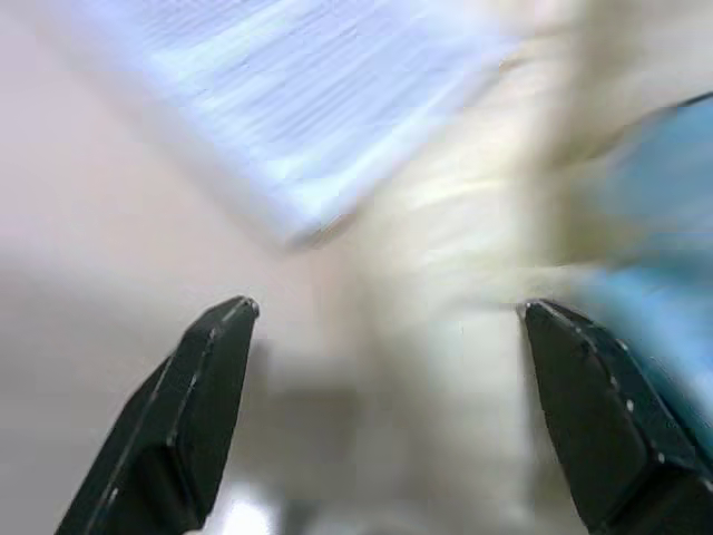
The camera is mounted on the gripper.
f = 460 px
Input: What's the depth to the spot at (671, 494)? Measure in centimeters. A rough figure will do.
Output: 6 cm
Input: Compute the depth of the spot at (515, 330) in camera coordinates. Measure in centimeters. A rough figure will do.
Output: 11 cm
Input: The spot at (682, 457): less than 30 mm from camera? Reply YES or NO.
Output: NO
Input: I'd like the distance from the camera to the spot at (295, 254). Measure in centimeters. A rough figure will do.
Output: 13 cm
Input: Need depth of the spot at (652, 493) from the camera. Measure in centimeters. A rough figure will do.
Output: 7 cm
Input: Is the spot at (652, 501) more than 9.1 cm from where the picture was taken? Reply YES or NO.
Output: NO
